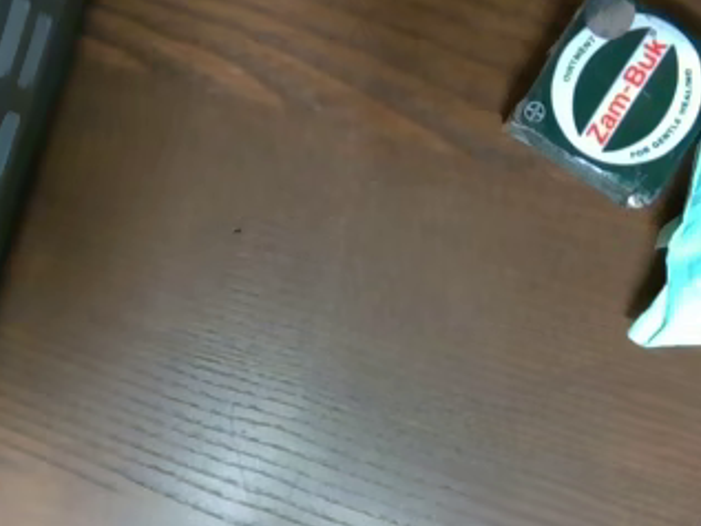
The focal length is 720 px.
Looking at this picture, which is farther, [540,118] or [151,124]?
[151,124]

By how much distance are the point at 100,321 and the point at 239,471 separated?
0.292 ft

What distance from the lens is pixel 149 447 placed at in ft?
1.014

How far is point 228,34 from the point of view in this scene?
0.301 meters

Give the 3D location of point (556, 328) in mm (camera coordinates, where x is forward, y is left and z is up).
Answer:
(301, -85, -27)

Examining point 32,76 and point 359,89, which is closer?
point 32,76

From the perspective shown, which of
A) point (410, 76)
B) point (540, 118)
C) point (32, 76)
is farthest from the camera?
point (410, 76)

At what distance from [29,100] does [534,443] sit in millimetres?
241

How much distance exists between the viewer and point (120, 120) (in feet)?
0.997

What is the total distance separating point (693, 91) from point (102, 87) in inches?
9.22

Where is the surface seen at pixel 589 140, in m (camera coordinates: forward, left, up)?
(0.276, -0.090, 0.046)

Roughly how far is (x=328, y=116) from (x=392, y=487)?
0.525 ft

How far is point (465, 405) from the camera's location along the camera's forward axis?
30.3 centimetres

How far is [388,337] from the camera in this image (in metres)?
0.304

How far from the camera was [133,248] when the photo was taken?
30.6 cm

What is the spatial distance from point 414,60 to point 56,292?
18.1 centimetres

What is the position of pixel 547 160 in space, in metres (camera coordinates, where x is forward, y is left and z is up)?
(0.299, -0.080, 0.042)

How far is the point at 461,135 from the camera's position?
0.300 m

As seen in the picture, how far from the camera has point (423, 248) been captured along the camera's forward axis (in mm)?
302

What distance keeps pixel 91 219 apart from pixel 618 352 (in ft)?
0.753

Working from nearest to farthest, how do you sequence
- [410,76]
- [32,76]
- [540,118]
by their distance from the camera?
[32,76]
[540,118]
[410,76]

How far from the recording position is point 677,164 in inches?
10.79

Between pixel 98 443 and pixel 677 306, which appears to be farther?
pixel 98 443
